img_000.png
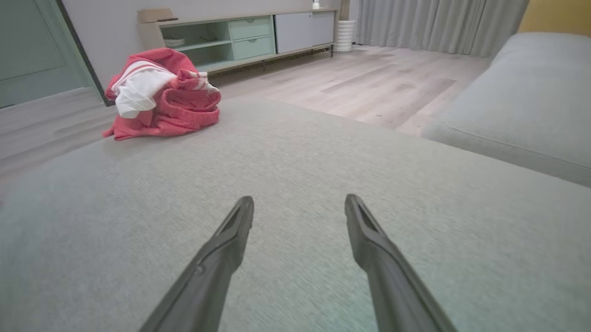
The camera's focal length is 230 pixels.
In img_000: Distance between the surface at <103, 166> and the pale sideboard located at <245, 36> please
Around 2.014m
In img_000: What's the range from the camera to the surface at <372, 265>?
Around 0.075m
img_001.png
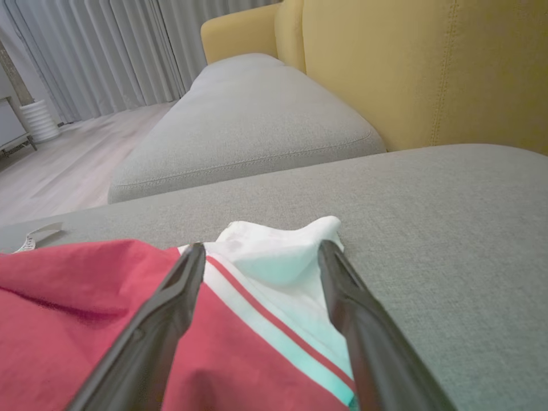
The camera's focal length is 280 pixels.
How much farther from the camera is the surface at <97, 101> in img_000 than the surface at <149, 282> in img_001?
1.726m
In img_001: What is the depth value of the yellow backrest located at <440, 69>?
Around 0.446m
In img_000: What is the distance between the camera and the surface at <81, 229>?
Around 0.218m
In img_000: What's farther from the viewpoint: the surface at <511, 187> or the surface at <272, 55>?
The surface at <272, 55>
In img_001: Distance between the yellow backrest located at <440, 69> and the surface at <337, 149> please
Around 0.186m
